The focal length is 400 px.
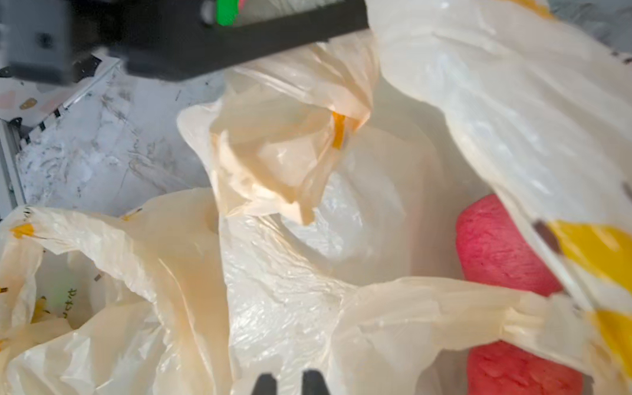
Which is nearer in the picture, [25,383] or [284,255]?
[284,255]

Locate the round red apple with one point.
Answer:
(513,391)

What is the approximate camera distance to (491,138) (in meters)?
0.096

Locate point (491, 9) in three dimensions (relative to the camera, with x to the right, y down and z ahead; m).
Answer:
(0.044, -0.045, 0.100)

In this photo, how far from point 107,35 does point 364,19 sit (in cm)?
8.1

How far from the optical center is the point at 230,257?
7.13 inches

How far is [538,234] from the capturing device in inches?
3.66

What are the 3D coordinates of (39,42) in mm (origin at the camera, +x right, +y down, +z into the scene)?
(-59, -31, 78)

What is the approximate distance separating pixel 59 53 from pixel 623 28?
47.4 cm

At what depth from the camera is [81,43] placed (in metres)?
0.084

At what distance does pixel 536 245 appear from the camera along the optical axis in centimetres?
9.5

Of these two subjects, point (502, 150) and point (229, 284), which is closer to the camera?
point (502, 150)

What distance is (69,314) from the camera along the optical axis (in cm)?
43.6

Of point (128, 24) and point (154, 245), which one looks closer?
point (128, 24)

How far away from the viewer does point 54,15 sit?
0.077 meters

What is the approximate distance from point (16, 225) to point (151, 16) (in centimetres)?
34.5

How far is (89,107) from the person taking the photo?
549 millimetres

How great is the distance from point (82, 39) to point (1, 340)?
1.254 feet
